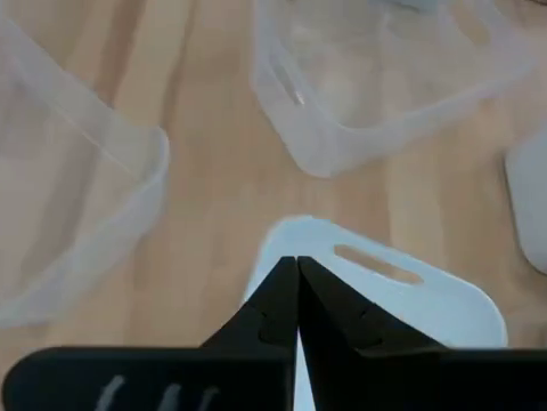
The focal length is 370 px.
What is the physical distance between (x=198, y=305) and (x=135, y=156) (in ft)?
0.41

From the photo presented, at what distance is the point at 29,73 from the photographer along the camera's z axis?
293mm

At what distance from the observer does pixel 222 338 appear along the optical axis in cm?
6.0

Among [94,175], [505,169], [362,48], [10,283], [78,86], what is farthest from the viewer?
[362,48]

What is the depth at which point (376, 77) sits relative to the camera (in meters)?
0.36

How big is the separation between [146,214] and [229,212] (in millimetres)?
61

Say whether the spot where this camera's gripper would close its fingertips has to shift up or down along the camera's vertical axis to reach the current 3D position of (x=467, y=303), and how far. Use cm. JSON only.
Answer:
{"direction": "down", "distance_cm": 3.4}

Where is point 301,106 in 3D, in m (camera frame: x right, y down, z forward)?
(0.024, -0.087, 0.329)

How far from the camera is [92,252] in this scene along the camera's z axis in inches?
9.75

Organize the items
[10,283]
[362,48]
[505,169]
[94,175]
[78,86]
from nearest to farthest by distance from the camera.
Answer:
[10,283], [94,175], [78,86], [505,169], [362,48]

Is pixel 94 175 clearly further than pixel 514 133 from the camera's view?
No

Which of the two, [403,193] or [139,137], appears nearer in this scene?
[139,137]

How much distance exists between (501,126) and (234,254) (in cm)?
29.0

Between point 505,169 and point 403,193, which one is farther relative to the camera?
point 505,169

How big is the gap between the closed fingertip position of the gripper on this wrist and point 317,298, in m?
0.03

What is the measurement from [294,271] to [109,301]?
0.19 meters

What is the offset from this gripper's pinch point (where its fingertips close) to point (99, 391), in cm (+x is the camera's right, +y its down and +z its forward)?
(-2.3, -0.1, -7.4)

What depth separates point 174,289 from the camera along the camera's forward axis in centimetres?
24.8

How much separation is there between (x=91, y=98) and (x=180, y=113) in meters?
0.07

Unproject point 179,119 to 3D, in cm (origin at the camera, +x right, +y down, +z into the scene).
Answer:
(-7.8, -7.1, 30.1)

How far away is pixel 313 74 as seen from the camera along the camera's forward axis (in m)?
0.35

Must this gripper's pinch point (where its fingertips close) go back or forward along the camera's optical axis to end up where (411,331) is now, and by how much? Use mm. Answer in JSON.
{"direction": "back", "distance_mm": 45}

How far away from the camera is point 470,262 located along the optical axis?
0.30 m

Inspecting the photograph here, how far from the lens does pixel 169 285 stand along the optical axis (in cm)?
24.9

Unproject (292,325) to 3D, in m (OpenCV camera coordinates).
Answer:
(0.003, 0.021, 0.065)

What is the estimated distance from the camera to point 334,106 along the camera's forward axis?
1.101 feet

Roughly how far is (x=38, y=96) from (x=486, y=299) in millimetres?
342
